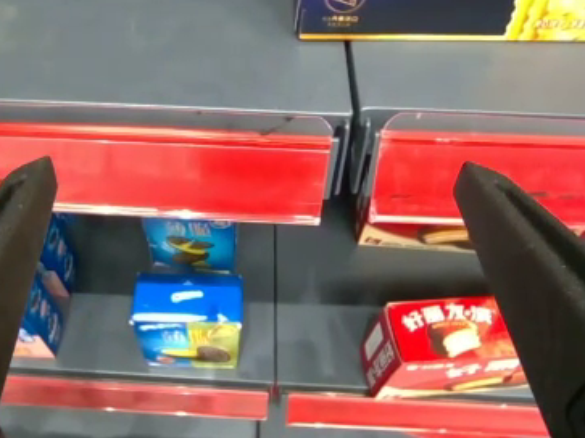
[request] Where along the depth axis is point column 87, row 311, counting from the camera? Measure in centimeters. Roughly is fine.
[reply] 57 centimeters
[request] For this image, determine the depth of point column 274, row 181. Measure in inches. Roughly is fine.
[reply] 9 inches
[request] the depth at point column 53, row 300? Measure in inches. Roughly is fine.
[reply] 20 inches
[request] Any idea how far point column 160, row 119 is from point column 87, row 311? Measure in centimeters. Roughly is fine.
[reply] 43 centimeters
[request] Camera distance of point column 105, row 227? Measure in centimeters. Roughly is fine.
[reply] 62 centimeters
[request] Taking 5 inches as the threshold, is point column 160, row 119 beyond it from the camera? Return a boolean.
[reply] True
